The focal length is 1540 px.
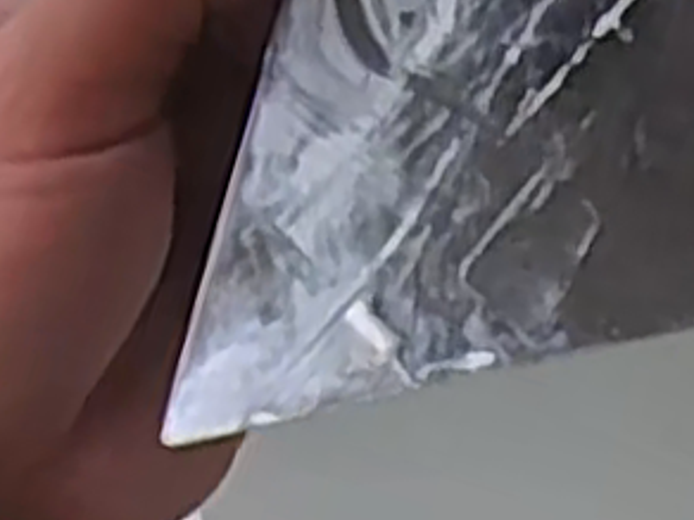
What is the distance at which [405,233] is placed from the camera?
192 millimetres

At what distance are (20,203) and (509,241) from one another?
74mm

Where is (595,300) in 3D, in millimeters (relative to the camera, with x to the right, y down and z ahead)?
(29, 5, 177)

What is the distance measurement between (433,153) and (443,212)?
0.01 metres

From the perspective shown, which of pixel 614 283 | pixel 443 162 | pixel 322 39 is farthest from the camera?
pixel 322 39

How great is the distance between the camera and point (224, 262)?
0.651ft

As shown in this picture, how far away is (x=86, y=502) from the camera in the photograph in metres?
0.24

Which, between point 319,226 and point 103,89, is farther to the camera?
point 103,89

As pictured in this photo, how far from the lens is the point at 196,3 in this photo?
23.0cm

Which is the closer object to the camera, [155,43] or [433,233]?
[433,233]

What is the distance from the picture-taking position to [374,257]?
0.630 feet

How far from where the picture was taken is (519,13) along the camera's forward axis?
0.22m

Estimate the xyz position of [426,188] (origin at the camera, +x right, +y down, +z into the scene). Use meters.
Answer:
(0.010, -0.009, 0.197)

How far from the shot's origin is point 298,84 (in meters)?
0.22

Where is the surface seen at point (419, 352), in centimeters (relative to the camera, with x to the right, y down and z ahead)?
(0.8, 1.1, 17.9)

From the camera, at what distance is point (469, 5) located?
21.9cm

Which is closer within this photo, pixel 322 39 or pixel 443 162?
pixel 443 162

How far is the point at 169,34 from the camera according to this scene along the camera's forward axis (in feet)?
0.75

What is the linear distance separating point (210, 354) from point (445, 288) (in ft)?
0.10

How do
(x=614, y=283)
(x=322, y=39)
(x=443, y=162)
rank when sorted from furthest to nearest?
(x=322, y=39) → (x=443, y=162) → (x=614, y=283)

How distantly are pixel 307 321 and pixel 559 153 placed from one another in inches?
1.52

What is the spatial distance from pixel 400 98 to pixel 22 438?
0.08 m
